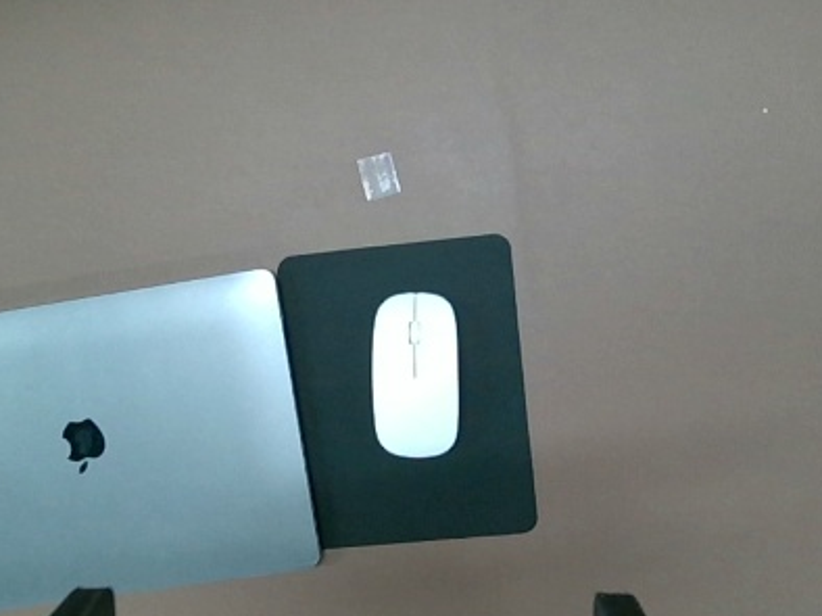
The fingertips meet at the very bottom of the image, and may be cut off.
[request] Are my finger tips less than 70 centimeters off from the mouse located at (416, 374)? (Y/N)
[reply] Y
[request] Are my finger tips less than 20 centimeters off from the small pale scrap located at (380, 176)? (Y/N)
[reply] N
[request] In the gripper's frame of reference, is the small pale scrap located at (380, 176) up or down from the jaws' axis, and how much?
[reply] up by 11.6 centimeters
